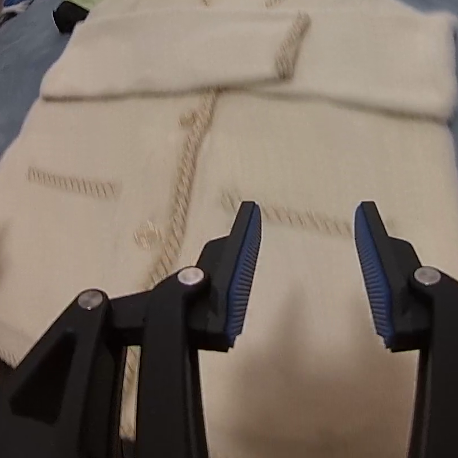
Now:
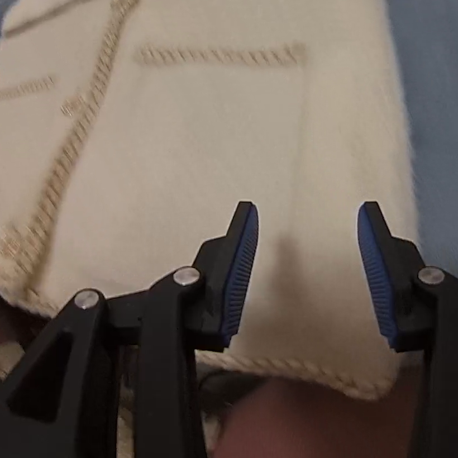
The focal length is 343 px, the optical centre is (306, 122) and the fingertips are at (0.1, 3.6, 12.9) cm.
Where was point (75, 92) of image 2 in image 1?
[150, 221]
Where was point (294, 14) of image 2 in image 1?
[381, 185]
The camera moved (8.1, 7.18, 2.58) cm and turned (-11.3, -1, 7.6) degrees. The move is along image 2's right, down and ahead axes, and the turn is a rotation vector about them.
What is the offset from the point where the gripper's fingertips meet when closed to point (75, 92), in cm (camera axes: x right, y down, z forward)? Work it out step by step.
In image 1: (150, 221)
Lens distortion: too large to triangulate
Depth by eye ≈ 25.0 cm
Right of the camera ≈ -20.3 cm
Down from the camera ≈ -2.6 cm
Offset = (right, down, depth) - fingertips = (-20.3, -2.6, 25.0) - (0.1, 3.6, 12.9) = (-20.4, -6.2, 12.1) cm
If I closed now, would that point be between the fingertips? no
